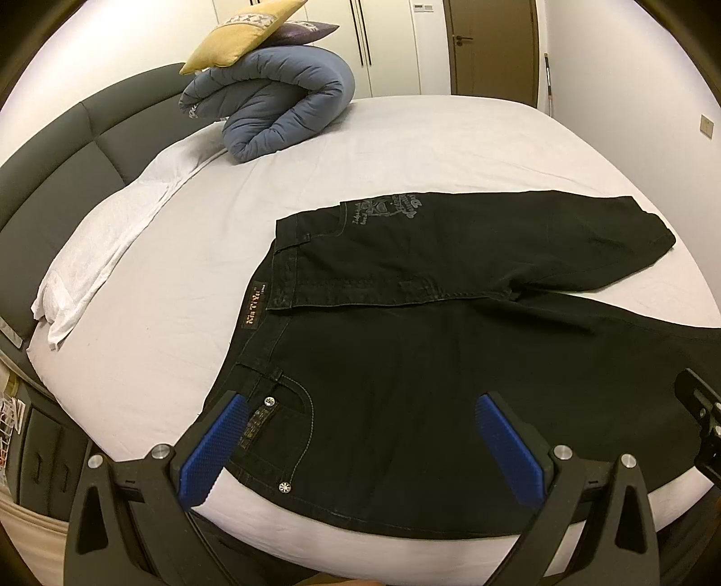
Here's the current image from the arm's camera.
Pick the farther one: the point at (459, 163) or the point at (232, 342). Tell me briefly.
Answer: The point at (459, 163) is the farther one.
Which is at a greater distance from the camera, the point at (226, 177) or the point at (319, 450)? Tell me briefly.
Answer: The farther one is the point at (226, 177).
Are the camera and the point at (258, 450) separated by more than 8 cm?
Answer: yes
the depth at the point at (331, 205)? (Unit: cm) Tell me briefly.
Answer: Maybe 43.3 cm.
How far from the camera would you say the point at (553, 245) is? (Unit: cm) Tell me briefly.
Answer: About 29.8 cm from the camera.
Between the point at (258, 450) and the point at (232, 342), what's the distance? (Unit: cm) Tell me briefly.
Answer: Close to 12.9 cm.
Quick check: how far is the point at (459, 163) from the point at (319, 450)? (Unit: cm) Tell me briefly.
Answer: About 55.4 cm, straight-line.
